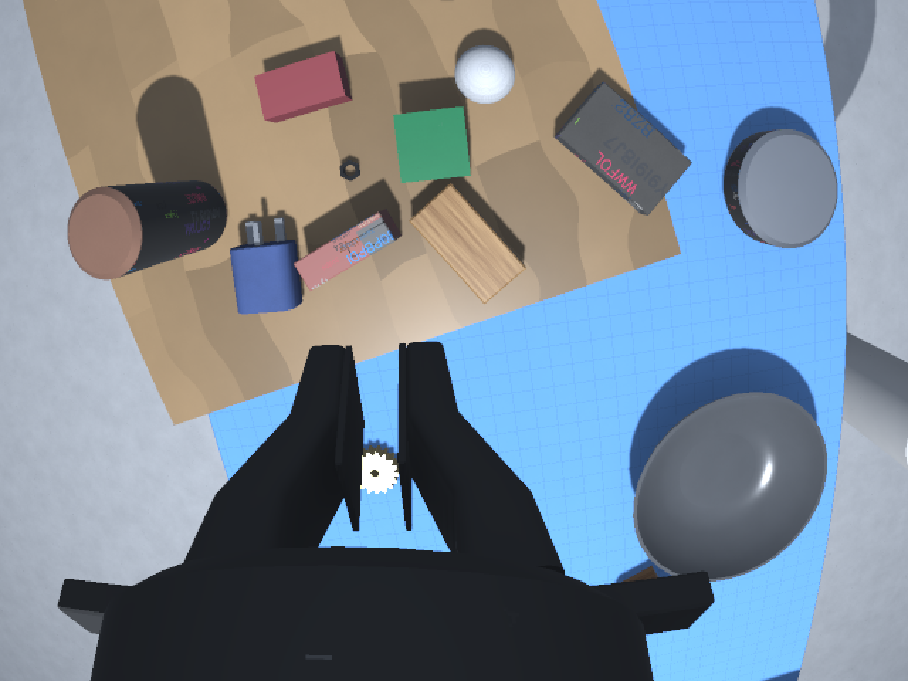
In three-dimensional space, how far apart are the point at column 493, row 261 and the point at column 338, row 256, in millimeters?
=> 102
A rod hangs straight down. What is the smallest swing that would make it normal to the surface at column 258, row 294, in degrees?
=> 0
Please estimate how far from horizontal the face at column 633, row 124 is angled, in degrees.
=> 0
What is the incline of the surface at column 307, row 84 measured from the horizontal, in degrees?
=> 0
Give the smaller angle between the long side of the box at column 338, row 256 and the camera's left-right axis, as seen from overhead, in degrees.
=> 29
